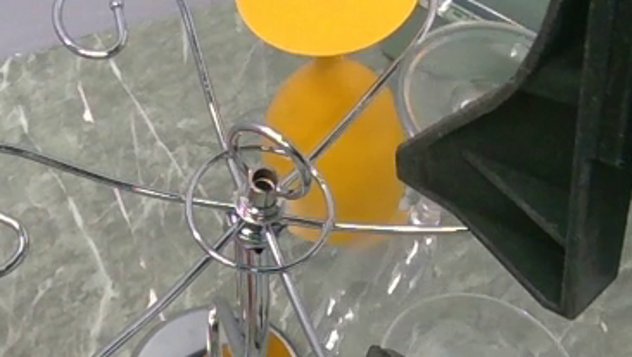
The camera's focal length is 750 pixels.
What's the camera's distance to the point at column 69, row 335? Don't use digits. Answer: Five hundred sixty-seven millimetres
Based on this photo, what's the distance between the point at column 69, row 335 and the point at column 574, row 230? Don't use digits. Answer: Four hundred sixty-nine millimetres
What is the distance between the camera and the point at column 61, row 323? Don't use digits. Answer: Five hundred seventy millimetres
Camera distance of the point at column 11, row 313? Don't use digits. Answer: Five hundred sixty-seven millimetres
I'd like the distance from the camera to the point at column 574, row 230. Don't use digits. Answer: One hundred ninety millimetres
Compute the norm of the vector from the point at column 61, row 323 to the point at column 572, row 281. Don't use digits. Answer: Four hundred sixty-six millimetres
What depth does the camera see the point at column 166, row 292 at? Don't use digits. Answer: Five hundred ninety-nine millimetres
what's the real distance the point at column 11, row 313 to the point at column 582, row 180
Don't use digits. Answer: Five hundred three millimetres
